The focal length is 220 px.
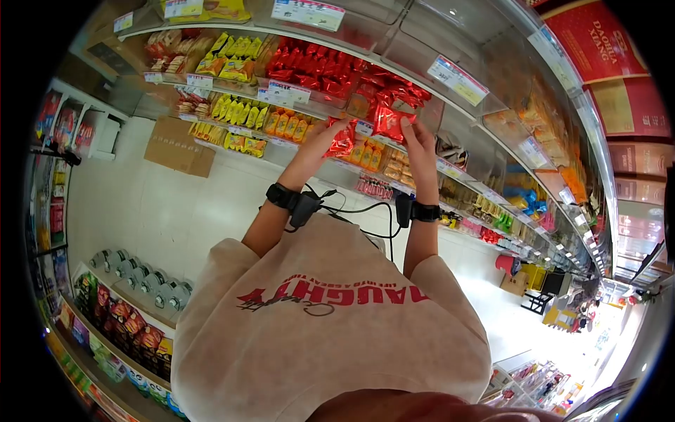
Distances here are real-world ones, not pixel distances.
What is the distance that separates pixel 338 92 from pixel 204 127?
87.0cm

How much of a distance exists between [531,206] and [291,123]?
41.94 inches

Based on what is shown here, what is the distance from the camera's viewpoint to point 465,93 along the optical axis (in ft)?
0.899

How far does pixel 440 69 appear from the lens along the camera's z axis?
0.821ft

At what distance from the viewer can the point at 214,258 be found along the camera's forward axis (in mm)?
289

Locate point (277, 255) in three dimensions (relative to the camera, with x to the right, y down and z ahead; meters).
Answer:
(-0.132, 0.069, 0.360)

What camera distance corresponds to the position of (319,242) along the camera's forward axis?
1.340 ft

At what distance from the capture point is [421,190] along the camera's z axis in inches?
16.61

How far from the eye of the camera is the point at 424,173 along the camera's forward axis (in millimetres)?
398

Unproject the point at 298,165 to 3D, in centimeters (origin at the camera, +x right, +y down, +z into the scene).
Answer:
(-9.5, -8.9, 36.4)

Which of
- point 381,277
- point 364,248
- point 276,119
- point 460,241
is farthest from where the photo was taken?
point 460,241

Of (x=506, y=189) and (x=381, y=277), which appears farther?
(x=506, y=189)

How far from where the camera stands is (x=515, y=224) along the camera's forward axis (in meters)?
1.079

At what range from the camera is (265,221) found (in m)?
0.354

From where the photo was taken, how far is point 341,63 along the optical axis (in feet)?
1.527

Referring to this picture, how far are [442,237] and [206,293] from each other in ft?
5.337

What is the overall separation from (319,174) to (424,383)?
1.060 meters

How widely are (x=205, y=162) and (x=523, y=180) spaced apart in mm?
1775

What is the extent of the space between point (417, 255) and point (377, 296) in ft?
0.639

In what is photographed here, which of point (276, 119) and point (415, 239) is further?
point (276, 119)

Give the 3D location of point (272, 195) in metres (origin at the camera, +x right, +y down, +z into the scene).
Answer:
(-0.139, -0.035, 0.358)

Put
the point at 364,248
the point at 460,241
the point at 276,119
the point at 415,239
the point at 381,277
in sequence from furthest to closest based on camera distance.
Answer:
the point at 460,241, the point at 276,119, the point at 415,239, the point at 364,248, the point at 381,277
